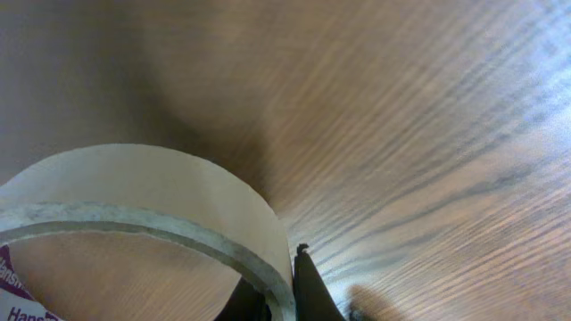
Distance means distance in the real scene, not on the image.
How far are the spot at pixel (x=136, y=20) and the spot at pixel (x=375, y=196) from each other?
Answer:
97 mm.
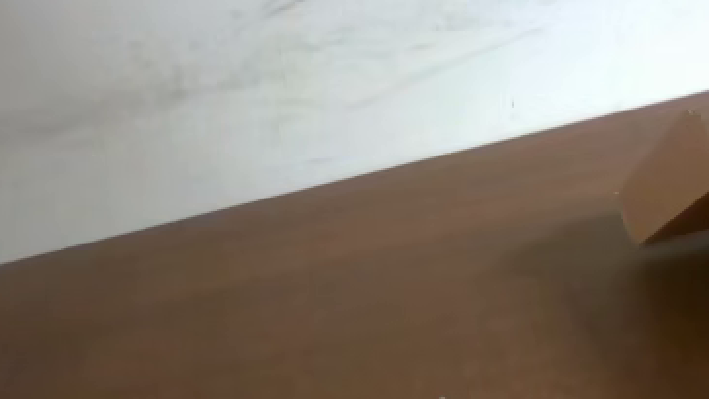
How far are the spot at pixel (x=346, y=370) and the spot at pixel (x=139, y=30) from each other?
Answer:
367 mm.
